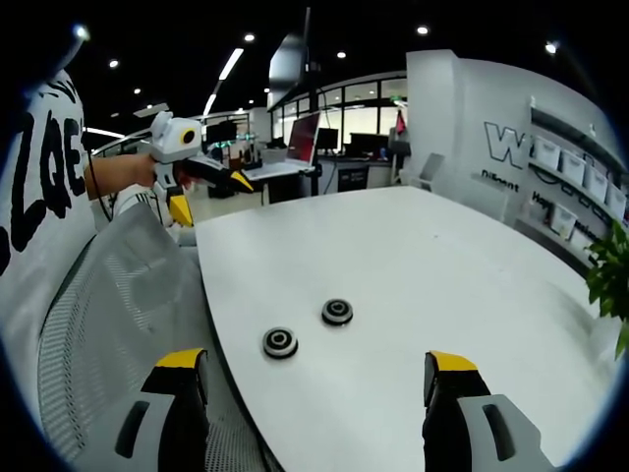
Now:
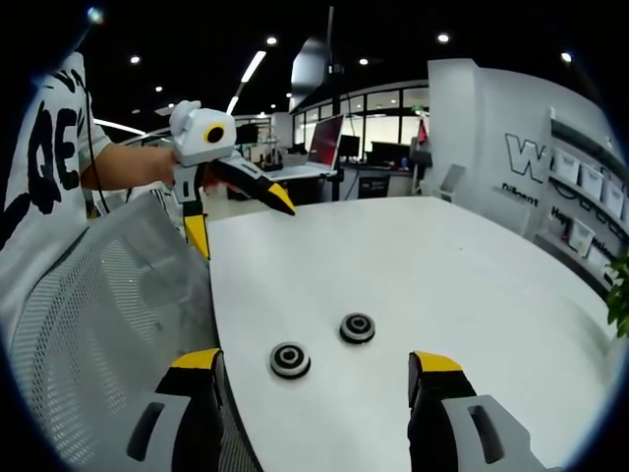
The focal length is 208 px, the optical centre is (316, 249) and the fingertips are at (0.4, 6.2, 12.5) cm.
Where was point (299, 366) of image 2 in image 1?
[288, 347]
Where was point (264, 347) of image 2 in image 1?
[257, 332]
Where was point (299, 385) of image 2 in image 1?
[289, 364]
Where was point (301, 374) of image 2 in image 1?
[290, 354]
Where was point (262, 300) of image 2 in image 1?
[251, 291]
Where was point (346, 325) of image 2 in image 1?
[327, 310]
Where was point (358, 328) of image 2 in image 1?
[337, 312]
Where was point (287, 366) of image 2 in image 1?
[277, 347]
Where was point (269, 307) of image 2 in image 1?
[257, 297]
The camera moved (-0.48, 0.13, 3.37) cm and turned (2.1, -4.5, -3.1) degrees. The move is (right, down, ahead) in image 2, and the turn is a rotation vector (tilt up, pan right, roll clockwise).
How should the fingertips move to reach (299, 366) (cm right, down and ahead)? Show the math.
In image 1: (288, 347)
Lens distortion: too large to triangulate
Estimated depth ~ 18.8 cm
Right of the camera ~ -1.8 cm
Down from the camera ~ 11.9 cm
Offset = (right, down, depth) - fingertips = (-1.8, 11.9, 18.8) - (0.4, 6.2, 12.5) = (-2.2, 5.7, 6.3) cm
If I closed now, would that point be between the fingertips? no
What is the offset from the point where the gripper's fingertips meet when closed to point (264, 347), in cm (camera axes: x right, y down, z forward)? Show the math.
In image 1: (257, 332)
Lens distortion: too large to triangulate
Estimated depth ~ 22.5 cm
Right of the camera ~ -6.2 cm
Down from the camera ~ 11.7 cm
Offset = (right, down, depth) - fingertips = (-6.2, 11.7, 22.5) - (0.4, 6.2, 12.5) = (-6.6, 5.5, 10.0) cm
If I closed now, would that point be between the fingertips? no
